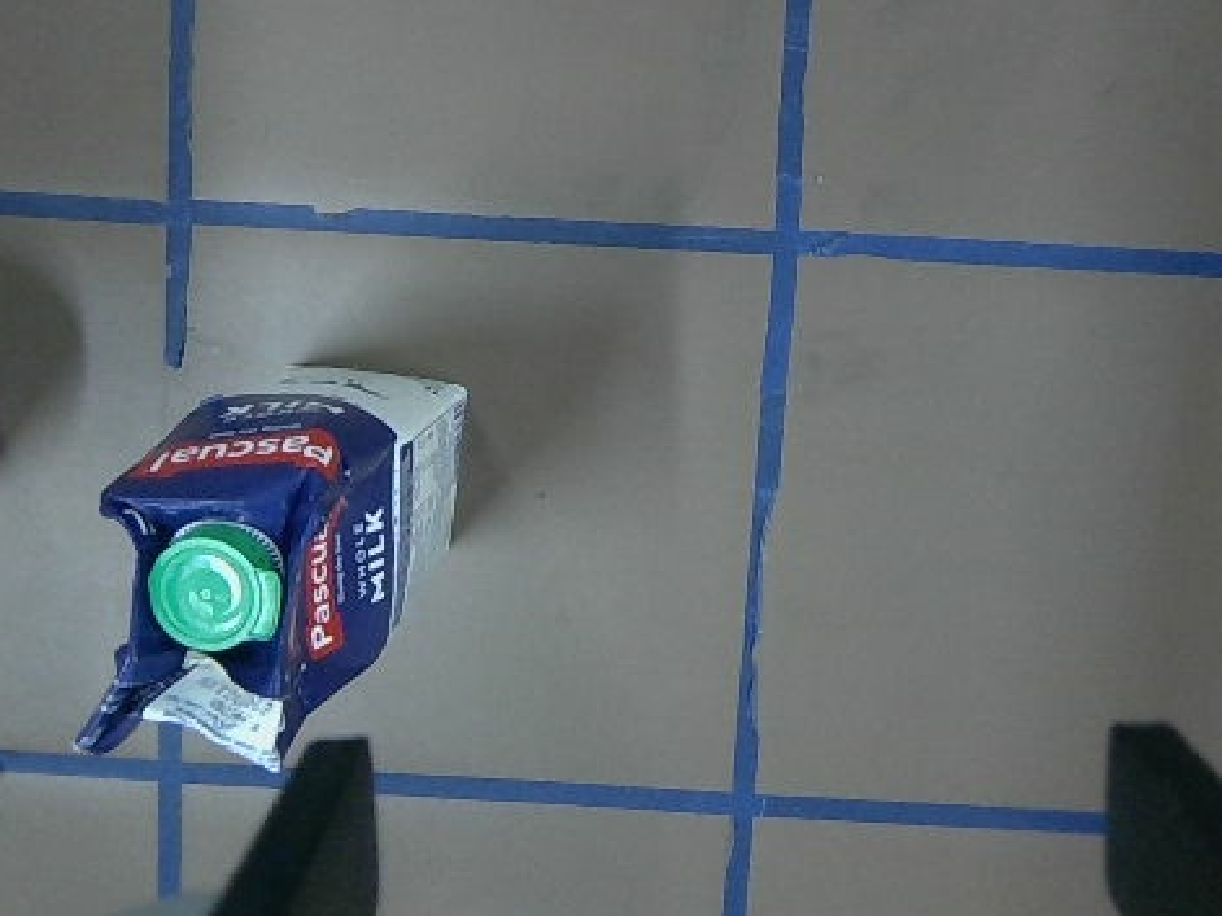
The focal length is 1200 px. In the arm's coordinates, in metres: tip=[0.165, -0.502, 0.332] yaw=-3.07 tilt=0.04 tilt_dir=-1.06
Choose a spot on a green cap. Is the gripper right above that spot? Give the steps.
Green cap: at (214, 582)
Going straight down, the gripper lands at: (692, 420)
Offset right in the picture ≈ -0.125 m
Offset up in the picture ≈ -0.014 m
Picture right, in the arm's axes = (cos(yaw), sin(yaw)) = (cos(-3.07), sin(-3.07)) = (-0.997, -0.072)
Picture up, in the arm's axes = (-sin(yaw), cos(yaw)) = (0.072, -0.997)
Move = offset right × picture right + offset up × picture up = -0.125 × (-0.997, -0.072) + (-0.014) × (0.072, -0.997) = (0.124, 0.023) m
Goal = tip + move = (0.165, -0.502) + (0.124, 0.023) = (0.289, -0.479) m
Length of the move = √(0.124² + 0.023²) = 0.126 m
Lined up (within 0.02 m)? 0.126 ≥ 0.02, so no
